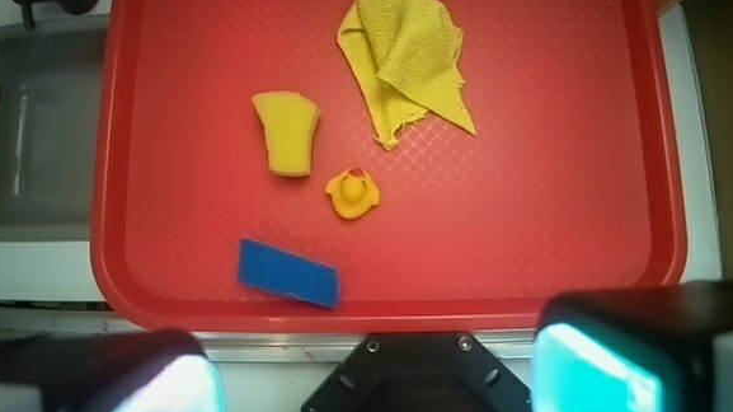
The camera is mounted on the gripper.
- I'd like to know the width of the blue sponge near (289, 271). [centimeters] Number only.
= 2.6
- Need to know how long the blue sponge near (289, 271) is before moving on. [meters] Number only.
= 0.069
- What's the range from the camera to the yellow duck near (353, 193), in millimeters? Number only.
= 275
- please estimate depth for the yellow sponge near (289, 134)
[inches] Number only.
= 10.8
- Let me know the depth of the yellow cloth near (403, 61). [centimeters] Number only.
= 27.0
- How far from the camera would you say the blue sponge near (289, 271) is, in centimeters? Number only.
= 26.9
